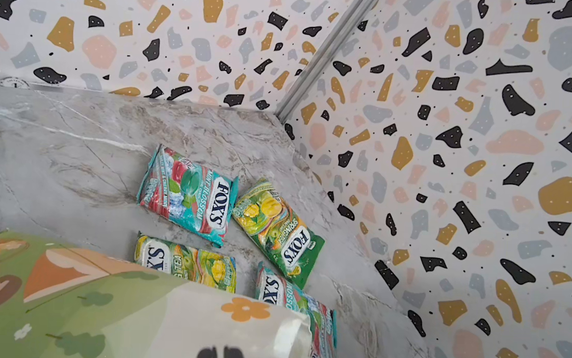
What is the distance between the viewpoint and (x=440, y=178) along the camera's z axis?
742 mm

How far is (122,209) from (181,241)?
9.2cm

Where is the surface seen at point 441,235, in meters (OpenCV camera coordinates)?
(0.290, 0.103, 0.744)

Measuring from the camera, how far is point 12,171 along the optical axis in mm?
384

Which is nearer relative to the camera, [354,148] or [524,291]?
[524,291]

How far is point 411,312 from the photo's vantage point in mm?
785

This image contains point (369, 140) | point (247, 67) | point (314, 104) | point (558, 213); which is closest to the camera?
point (558, 213)

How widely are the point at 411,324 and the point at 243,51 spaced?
593 millimetres

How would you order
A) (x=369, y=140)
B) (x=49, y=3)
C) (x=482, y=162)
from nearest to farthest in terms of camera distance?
(x=49, y=3)
(x=482, y=162)
(x=369, y=140)

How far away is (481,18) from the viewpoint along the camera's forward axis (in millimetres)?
692

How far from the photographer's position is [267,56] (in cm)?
77.9

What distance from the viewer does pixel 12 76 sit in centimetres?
47.9

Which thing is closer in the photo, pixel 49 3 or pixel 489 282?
pixel 49 3

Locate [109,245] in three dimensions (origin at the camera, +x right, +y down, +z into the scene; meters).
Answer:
(-0.224, 0.079, 0.411)

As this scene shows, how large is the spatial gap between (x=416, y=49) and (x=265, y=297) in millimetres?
559

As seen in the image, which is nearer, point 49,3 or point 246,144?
point 49,3

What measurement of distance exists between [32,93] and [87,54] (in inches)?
4.27

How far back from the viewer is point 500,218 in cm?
68.6

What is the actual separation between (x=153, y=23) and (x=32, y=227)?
0.366 metres

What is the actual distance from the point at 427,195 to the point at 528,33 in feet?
0.987

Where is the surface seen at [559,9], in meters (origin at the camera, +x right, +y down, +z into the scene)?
(0.418, -0.251, 0.632)

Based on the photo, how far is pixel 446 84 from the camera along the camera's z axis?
728mm

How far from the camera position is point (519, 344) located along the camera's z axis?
2.222 ft
